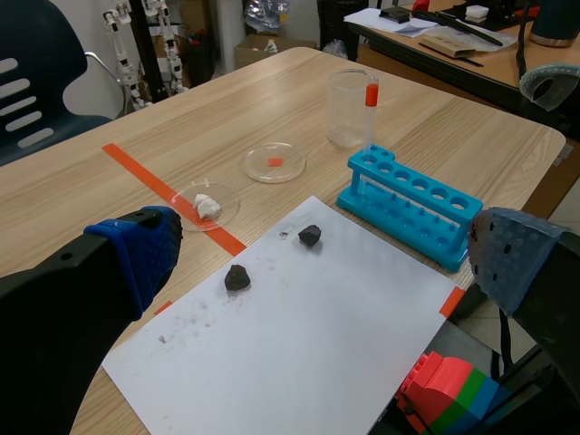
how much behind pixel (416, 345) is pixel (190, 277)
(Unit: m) 0.053
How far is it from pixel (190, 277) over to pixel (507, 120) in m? 0.591
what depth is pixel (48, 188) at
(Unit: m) 0.483
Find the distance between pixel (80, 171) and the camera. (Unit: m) 0.511
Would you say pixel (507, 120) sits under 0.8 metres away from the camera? yes
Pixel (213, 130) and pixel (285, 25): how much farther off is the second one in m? 1.799
